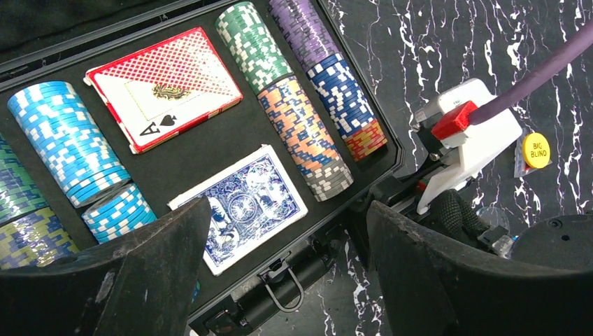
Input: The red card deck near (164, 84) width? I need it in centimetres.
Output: 9.0 centimetres
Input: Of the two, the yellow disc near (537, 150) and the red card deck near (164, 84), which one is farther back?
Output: the yellow disc
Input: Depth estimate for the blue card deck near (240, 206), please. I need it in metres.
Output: 0.235 metres
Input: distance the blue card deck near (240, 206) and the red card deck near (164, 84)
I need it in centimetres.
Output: 10.7 centimetres
